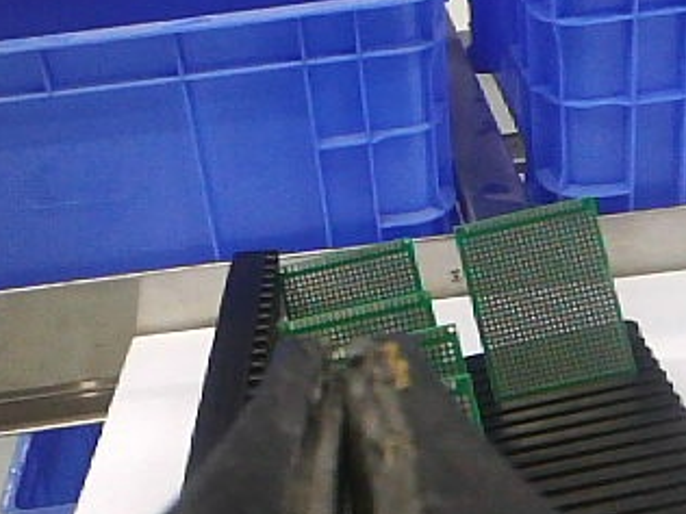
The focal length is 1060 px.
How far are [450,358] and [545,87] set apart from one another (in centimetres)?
25.9

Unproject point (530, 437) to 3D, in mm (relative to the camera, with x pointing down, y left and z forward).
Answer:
(70, -73, 424)

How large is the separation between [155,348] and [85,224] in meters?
0.079

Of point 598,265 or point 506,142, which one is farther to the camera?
point 506,142

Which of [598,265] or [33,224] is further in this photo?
[33,224]

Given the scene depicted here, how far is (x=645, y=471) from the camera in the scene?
0.389m

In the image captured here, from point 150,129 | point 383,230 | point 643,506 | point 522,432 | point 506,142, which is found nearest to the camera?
point 643,506

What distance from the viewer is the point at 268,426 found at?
101mm

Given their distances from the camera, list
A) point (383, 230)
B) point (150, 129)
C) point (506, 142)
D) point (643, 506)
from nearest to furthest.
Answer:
1. point (643, 506)
2. point (150, 129)
3. point (383, 230)
4. point (506, 142)

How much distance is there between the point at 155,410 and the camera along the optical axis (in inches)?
21.06

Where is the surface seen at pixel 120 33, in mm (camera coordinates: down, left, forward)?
(-114, 113, 534)

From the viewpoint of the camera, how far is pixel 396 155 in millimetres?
582

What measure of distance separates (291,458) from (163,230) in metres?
0.517

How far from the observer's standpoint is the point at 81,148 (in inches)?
22.38

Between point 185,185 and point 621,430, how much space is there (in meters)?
0.278

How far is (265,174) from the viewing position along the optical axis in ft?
1.917

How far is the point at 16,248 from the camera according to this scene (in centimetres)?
60.2

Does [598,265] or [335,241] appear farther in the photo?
[335,241]

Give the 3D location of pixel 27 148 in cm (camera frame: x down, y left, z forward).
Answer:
(-5.8, 16.9, 56.7)

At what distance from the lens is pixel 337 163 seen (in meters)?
0.582

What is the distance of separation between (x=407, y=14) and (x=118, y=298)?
231mm

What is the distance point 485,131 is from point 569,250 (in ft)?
0.918

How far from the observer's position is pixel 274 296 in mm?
435
